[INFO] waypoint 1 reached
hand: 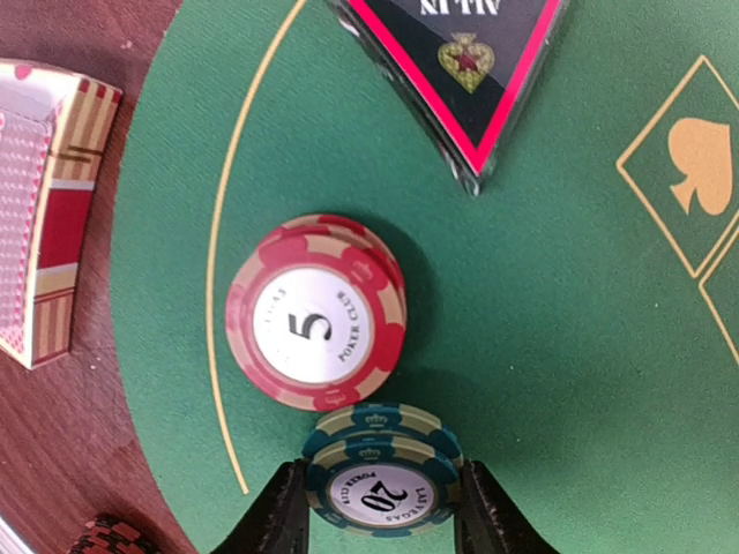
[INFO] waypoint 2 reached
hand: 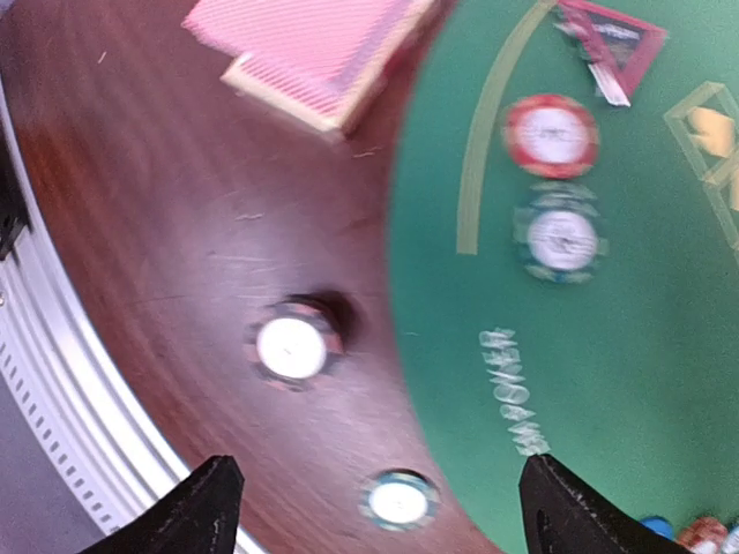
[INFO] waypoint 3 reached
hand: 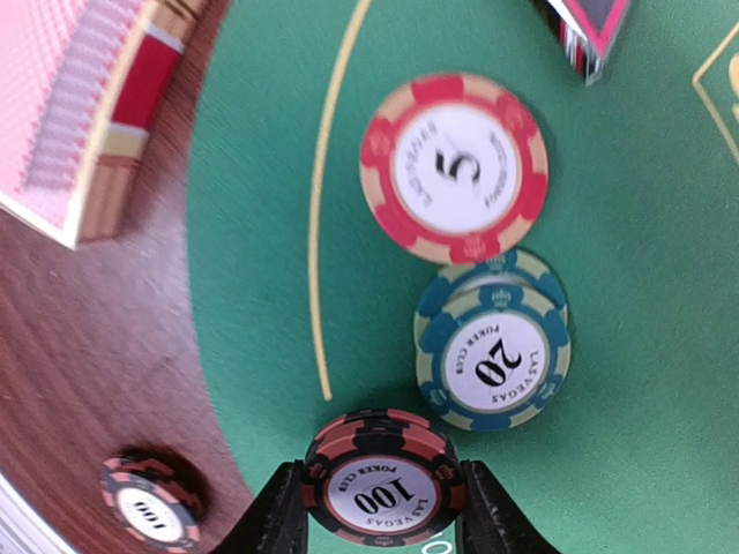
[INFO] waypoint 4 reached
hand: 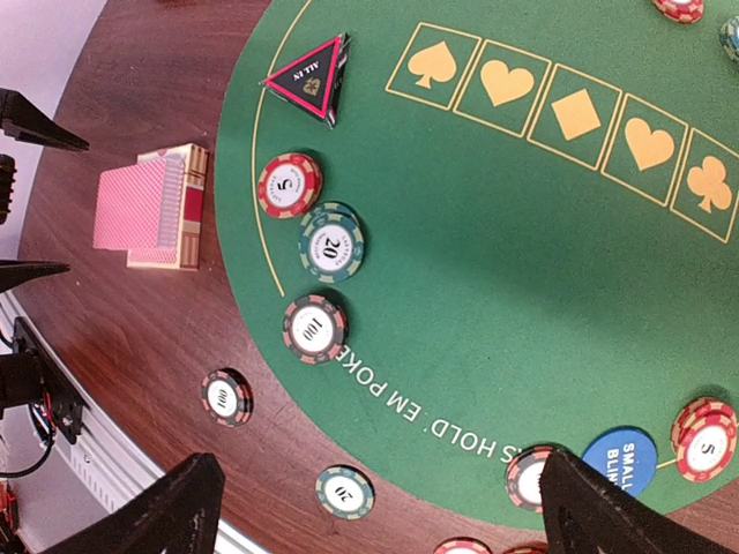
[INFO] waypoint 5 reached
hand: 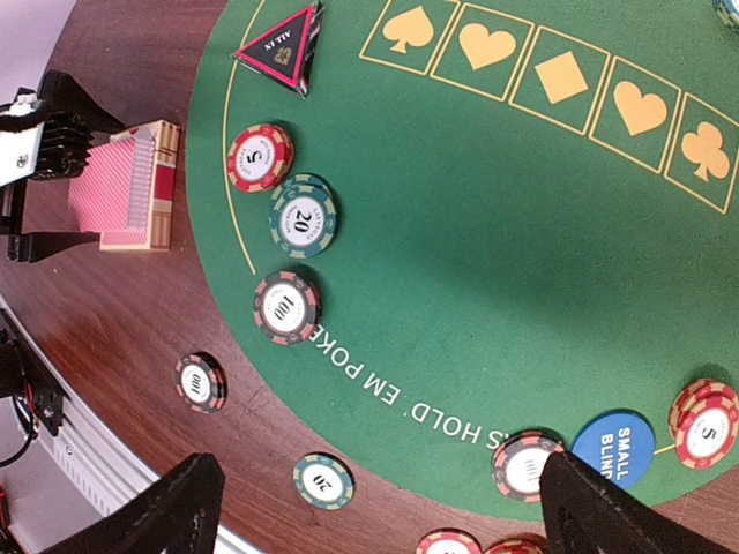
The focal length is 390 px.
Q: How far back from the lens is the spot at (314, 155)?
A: 21.3 cm
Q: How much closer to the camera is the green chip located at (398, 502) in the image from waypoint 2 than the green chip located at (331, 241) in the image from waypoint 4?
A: 4.1 cm
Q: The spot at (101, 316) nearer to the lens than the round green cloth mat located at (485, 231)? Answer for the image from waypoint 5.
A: No
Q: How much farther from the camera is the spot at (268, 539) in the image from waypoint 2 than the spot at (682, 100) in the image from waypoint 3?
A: 11.4 cm
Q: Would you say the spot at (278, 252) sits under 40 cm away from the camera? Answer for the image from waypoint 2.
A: Yes
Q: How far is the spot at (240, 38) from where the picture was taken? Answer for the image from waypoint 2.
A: 14.7 cm
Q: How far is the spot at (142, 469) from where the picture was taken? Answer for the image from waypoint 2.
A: 20.0 cm
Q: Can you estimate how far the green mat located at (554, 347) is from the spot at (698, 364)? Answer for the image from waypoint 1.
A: 5.5 cm
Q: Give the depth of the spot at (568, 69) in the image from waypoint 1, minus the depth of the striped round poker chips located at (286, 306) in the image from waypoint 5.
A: -12.5 cm
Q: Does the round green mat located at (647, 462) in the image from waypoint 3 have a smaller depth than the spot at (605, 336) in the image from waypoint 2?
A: Yes
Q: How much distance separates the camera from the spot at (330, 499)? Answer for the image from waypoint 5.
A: 21.3 cm
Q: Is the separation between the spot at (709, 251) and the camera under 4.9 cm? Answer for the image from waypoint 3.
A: No
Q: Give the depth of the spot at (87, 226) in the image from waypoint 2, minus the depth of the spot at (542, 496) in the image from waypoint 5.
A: 10.1 cm
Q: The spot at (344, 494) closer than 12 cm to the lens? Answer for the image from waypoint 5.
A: No
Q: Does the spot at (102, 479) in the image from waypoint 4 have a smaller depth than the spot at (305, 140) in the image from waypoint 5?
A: No
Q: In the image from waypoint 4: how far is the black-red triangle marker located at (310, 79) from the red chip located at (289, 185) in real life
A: 7.3 cm
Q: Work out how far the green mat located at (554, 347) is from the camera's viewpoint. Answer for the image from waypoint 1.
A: 9.3 cm
